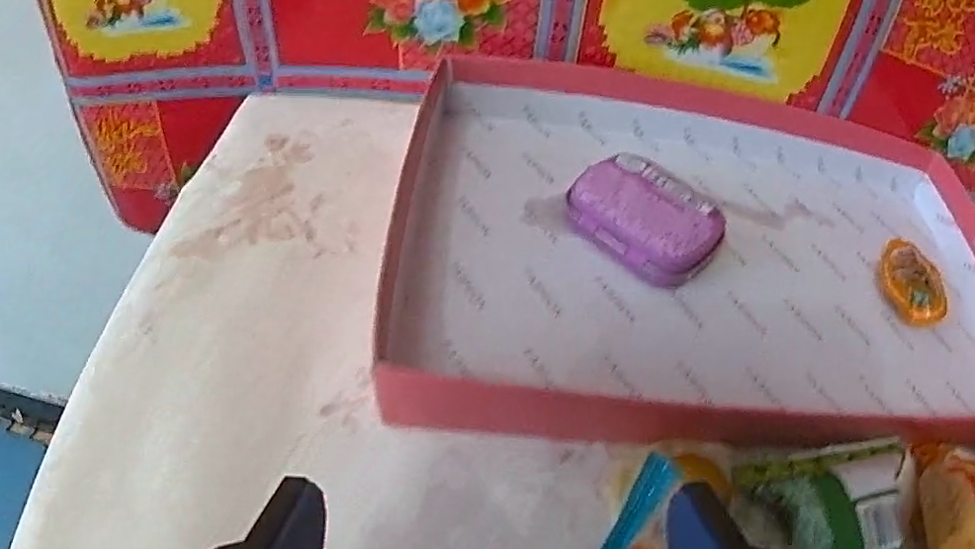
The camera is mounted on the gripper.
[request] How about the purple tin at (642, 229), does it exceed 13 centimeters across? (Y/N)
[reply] N.
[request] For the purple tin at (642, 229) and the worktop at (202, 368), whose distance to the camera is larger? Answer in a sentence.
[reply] Out of the purple tin at (642, 229) and the worktop at (202, 368), the one further from the camera is the purple tin.
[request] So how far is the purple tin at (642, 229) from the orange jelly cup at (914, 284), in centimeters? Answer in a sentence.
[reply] The distance from the purple tin at (642, 229) to the orange jelly cup at (914, 284) is 12.8 centimeters.
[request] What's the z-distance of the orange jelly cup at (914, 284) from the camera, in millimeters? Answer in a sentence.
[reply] Measured from the camera, the orange jelly cup at (914, 284) is 213 millimeters away.
